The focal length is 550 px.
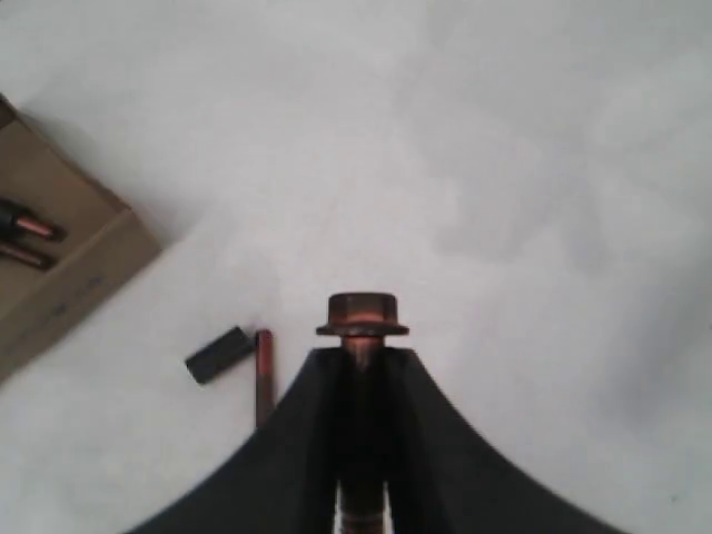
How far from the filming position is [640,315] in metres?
0.313

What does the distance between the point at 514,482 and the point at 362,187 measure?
276 millimetres

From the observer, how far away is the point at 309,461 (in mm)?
74

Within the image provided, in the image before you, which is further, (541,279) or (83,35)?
(83,35)

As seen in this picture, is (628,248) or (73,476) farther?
(628,248)

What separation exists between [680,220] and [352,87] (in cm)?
21.9

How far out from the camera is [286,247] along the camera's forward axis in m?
0.321

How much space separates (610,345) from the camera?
307mm

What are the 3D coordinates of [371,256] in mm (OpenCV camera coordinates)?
(8, 8, 321)

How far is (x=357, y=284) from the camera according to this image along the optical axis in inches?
12.39

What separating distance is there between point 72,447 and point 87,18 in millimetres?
276

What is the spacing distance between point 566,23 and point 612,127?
0.085 m

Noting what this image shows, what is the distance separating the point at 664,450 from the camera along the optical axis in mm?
288

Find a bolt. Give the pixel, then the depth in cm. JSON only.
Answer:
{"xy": [362, 313], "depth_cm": 10.9}

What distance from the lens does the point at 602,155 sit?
34.9 cm

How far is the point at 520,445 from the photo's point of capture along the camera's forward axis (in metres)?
0.286

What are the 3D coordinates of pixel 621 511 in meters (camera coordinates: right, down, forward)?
(0.132, 0.134, 0.277)

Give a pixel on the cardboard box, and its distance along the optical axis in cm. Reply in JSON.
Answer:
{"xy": [78, 284], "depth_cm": 27.7}

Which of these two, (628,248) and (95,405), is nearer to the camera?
(95,405)
